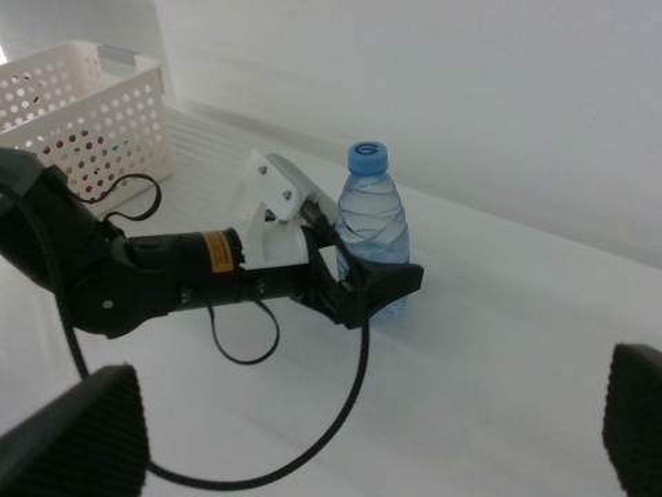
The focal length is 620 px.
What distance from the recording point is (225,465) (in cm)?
45.6

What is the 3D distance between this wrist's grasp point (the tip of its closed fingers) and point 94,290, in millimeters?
315

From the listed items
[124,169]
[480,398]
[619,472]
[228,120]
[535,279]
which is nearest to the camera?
[619,472]

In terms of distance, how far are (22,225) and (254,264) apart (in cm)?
14.8

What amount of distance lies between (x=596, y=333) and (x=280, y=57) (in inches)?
20.32

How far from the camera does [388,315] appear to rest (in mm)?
576

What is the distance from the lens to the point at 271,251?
447mm

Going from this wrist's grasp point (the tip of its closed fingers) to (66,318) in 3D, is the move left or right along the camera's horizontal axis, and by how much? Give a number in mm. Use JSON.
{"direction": "left", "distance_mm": 172}

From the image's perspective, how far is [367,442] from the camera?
47.0 centimetres

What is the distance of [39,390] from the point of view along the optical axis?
1.711ft

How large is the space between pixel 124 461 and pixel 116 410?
10 millimetres

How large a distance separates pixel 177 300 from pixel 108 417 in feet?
1.078

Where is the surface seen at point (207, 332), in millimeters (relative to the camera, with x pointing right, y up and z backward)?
(-112, -76, -568)

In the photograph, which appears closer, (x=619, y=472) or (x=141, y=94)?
(x=619, y=472)

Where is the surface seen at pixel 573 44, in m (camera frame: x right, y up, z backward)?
(0.229, 0.192, -0.589)

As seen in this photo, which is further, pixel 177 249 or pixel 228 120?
pixel 228 120

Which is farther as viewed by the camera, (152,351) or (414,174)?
(414,174)

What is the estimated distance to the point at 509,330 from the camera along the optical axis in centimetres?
56.3

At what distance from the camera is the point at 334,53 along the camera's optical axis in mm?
764

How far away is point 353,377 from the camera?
20.51 inches

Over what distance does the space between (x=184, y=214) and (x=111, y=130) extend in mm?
127

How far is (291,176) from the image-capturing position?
43.9 centimetres

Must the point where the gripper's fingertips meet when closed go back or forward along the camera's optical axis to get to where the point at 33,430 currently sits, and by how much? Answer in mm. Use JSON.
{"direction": "back", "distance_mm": 26}

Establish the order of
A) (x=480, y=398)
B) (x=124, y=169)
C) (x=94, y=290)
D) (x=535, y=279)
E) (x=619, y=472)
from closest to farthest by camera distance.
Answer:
(x=619, y=472)
(x=94, y=290)
(x=480, y=398)
(x=535, y=279)
(x=124, y=169)

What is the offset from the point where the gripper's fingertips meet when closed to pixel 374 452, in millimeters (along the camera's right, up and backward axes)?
(23, -119, -344)

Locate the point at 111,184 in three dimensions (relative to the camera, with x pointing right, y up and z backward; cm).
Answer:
(-26.4, 7.7, -75.5)

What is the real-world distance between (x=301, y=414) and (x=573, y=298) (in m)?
0.287
